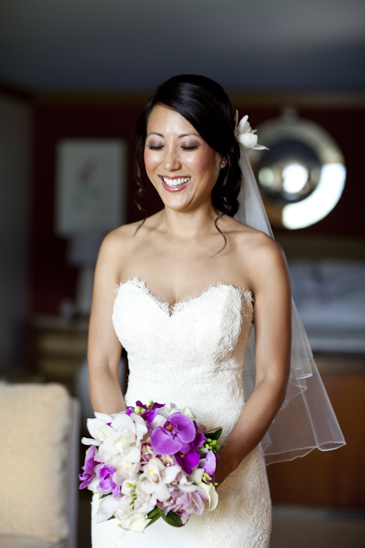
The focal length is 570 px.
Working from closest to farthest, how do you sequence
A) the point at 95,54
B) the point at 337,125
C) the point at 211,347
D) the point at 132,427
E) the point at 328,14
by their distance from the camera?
1. the point at 132,427
2. the point at 211,347
3. the point at 328,14
4. the point at 95,54
5. the point at 337,125

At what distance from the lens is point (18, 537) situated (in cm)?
210

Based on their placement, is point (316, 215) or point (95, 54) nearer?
point (95, 54)

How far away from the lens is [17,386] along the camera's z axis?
2.40m

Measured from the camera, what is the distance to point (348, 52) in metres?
4.61

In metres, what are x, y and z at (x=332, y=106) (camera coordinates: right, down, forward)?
(1.59, -1.77, 6.00)

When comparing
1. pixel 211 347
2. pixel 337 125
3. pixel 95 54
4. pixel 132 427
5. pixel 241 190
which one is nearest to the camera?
pixel 132 427

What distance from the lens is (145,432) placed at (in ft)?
3.78

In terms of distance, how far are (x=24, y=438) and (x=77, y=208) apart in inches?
171

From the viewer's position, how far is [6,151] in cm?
594

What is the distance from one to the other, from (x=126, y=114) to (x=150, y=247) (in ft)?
16.0

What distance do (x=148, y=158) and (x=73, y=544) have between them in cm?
165

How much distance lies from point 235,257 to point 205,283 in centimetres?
12

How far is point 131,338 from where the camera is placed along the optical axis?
1627mm

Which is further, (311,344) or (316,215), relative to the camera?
(316,215)

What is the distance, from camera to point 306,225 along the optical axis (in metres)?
6.04

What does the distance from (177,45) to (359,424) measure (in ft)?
10.5

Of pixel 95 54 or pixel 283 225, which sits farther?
pixel 283 225

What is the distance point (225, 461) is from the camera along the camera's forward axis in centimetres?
144

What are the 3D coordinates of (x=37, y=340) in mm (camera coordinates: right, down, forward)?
(-1423, 654, 5562)

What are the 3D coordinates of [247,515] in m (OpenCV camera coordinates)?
(0.18, 0.68, 1.59)

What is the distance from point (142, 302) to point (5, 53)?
4127mm

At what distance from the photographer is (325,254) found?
19.9 feet
